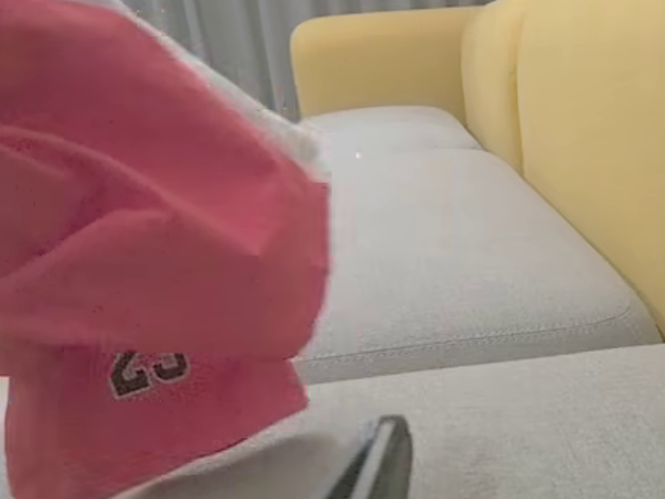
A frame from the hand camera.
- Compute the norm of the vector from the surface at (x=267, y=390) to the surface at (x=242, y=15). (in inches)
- That's roughly 142in.
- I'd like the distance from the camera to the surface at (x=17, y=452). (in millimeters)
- 323mm, roughly.
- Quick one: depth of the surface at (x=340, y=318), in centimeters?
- 70cm or so.
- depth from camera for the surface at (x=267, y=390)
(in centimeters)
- Approximately 35cm.
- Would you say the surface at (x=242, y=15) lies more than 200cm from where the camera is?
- yes
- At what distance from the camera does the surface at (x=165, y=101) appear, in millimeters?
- Maybe 315mm.
